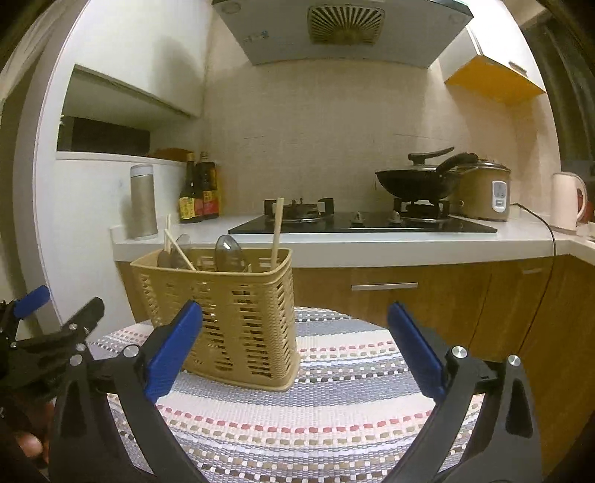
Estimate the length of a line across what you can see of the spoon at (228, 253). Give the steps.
Actual size ≈ 3.0 cm
Endpoints: (213, 257), (242, 251)
Size in pixels = sqrt((242 - 213)^2 + (257 - 251)^2) = 30 px
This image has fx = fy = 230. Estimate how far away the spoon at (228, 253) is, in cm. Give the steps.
Depth = focal length * actual size / size in pixels = 230 * 3.0 / 30 = 23.0 cm
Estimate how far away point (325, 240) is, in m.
0.440
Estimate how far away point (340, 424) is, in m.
0.149
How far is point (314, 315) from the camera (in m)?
0.335
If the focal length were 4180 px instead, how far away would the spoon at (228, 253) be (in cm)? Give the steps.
Depth = focal length * actual size / size in pixels = 4180 * 3.0 / 30 = 418.0 cm
